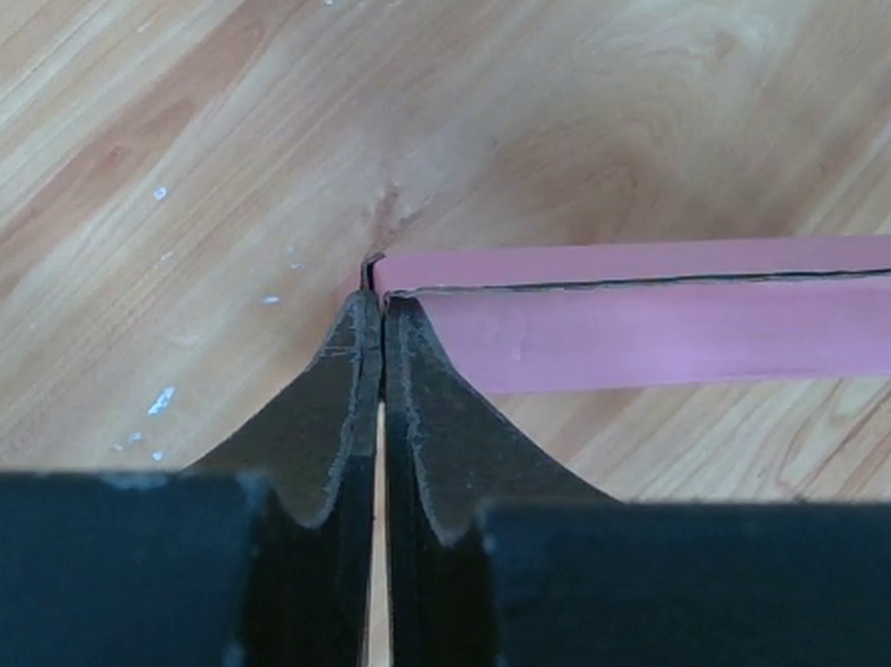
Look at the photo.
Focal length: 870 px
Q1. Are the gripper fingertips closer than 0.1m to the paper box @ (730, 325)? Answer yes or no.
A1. Yes

